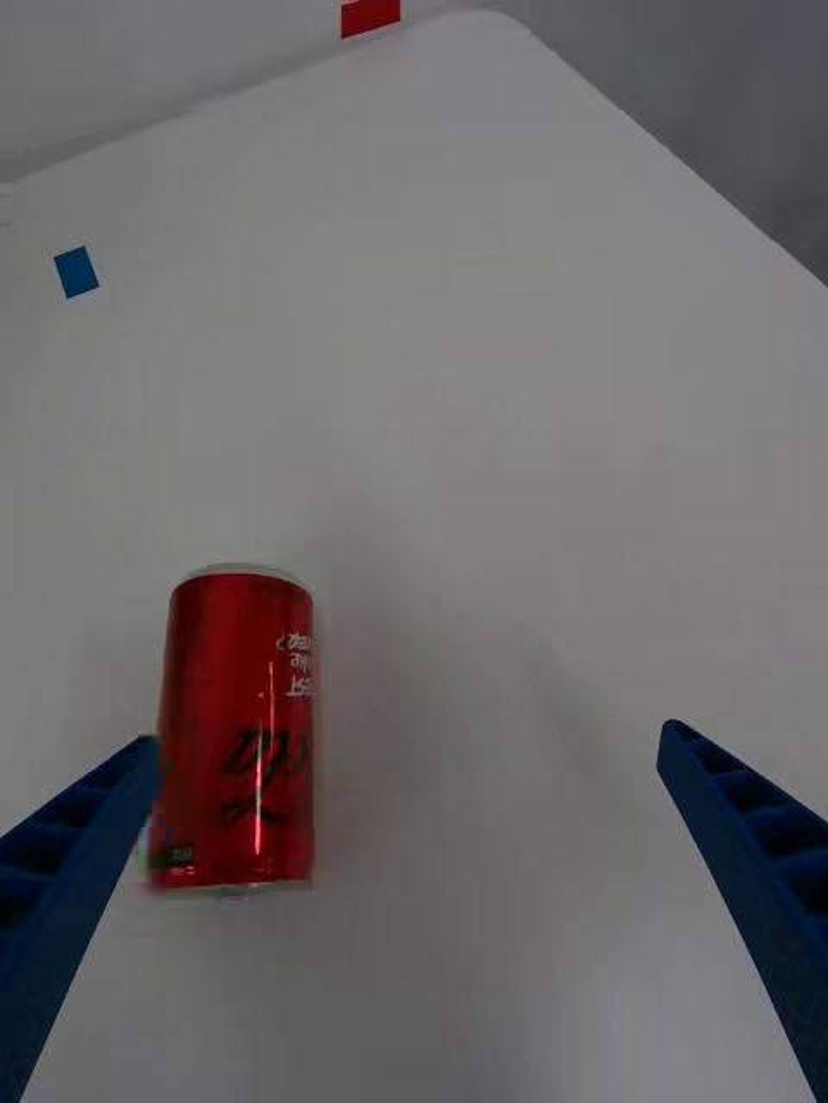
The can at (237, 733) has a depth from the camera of 21.1 centimetres.
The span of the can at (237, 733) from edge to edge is 5.0 centimetres.
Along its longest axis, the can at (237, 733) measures 10.0 centimetres.
